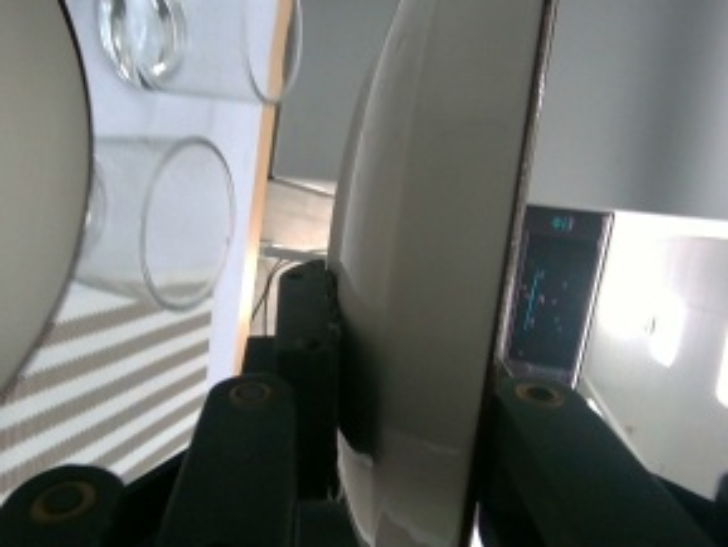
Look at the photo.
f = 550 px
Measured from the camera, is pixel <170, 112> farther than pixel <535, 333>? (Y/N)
N

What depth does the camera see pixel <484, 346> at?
7 centimeters

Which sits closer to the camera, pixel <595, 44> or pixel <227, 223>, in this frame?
Pixel <227, 223>

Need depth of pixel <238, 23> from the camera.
30 centimeters

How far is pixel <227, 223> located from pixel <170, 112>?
12 centimeters

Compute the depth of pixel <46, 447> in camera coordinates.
27 centimeters

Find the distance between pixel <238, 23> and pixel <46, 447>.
25 centimeters

